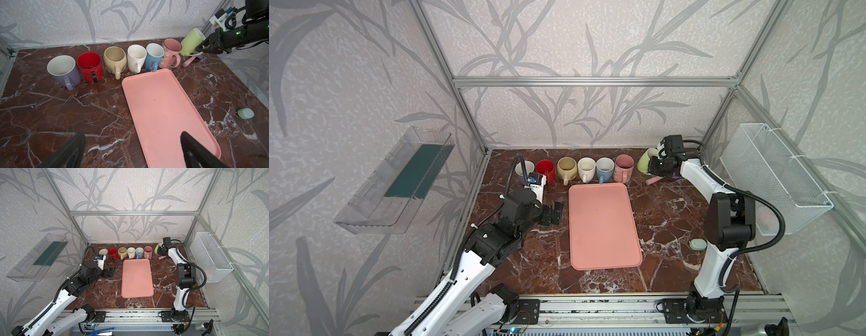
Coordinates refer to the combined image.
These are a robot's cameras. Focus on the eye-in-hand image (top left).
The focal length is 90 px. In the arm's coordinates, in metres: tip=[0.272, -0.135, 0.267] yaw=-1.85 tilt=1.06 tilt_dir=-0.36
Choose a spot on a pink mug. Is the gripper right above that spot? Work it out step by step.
Pink mug: at (170, 53)
Where the gripper would land: (122, 147)
Offset right in the image ~ 0.189 m
Offset up in the image ~ 0.324 m
Image right, in the arm's axes = (cos(yaw), sin(yaw)) = (cos(-1.85), sin(-1.85)) = (-0.276, -0.961)
Image up, in the arm's axes = (-sin(yaw), cos(yaw)) = (0.961, -0.276)
Move = offset right * image right + offset up * image up = 0.189 * (-0.276, -0.961) + 0.324 * (0.961, -0.276) = (0.259, -0.271) m
Target = tip + move = (0.272, -0.135) + (0.259, -0.271) = (0.531, -0.406) m
Distance to move = sqrt(0.259**2 + (-0.271)**2) = 0.375 m
Lined up (within 0.02 m)? 0.375 >= 0.02, so no
